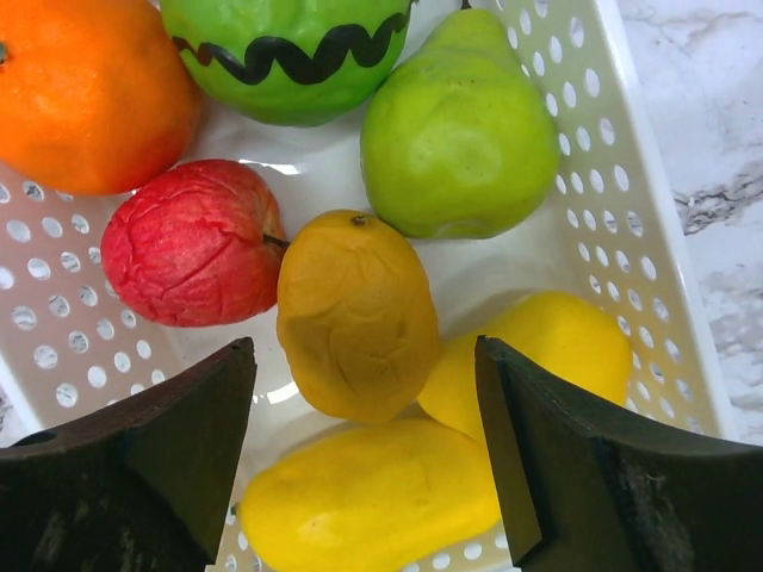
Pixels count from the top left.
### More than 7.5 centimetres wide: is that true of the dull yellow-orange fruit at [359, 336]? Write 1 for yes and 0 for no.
0

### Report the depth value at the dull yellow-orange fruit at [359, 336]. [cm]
The dull yellow-orange fruit at [359, 336] sits about 15.7 centimetres away.

